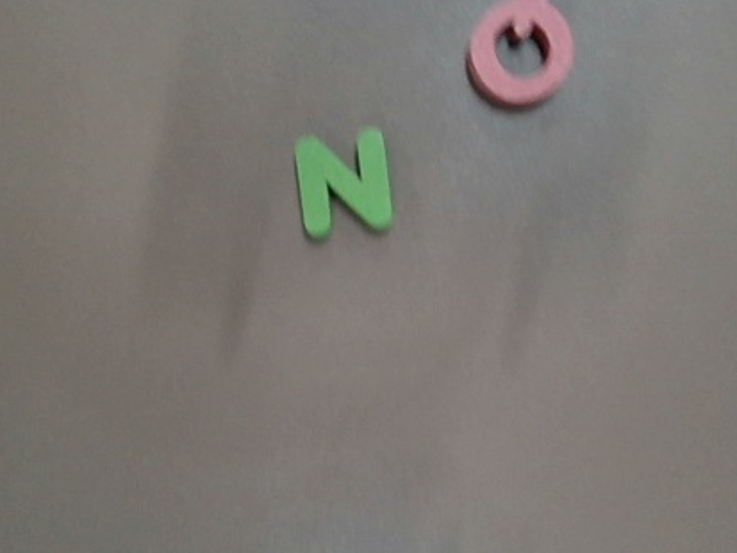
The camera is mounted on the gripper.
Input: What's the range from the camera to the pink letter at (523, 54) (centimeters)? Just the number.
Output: 23.7
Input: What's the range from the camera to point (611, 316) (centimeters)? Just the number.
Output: 23.6
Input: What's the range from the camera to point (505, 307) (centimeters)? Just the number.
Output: 23.8
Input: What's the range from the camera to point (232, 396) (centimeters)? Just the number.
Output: 24.1
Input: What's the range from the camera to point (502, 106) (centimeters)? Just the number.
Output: 23.7
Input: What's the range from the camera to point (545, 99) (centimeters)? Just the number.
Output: 23.7
